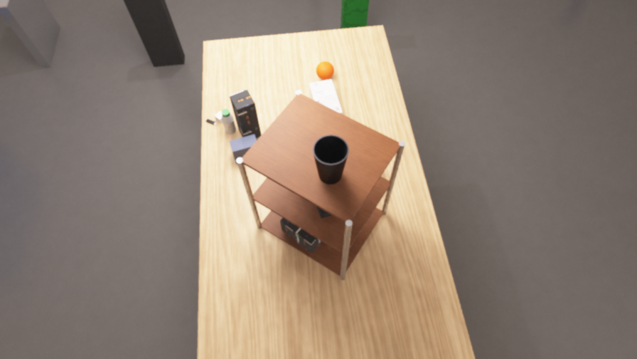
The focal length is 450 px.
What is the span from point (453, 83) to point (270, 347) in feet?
6.797

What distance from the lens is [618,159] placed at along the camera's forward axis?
2478 millimetres

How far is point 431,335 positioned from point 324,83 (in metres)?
0.983

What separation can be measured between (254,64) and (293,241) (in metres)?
0.827

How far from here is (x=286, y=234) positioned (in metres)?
1.478

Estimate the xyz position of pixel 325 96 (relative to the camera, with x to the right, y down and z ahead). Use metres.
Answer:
(0.026, -0.317, 1.701)

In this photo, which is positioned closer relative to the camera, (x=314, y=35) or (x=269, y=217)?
(x=269, y=217)

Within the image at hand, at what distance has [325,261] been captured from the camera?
4.690ft

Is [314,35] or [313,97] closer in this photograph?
[313,97]

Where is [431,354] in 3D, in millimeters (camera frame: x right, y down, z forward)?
(330, 508, 1295)

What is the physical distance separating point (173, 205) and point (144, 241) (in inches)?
9.19

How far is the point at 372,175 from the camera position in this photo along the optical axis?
112.1 centimetres

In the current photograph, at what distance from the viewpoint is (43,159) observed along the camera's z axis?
8.265 feet

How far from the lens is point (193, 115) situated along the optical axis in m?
2.668

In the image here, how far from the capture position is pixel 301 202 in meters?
1.311

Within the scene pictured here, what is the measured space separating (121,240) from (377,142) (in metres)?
1.645

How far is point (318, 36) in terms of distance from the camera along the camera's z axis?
1962mm

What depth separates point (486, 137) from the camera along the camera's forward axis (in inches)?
100.88

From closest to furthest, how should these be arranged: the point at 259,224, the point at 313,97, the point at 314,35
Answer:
the point at 259,224, the point at 313,97, the point at 314,35

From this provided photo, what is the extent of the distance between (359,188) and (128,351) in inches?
59.24

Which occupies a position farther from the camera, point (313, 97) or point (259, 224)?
point (313, 97)

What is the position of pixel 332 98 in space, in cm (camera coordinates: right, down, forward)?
(5.3, -30.7, 169.6)

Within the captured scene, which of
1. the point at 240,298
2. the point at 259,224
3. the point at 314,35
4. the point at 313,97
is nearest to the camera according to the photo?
the point at 240,298
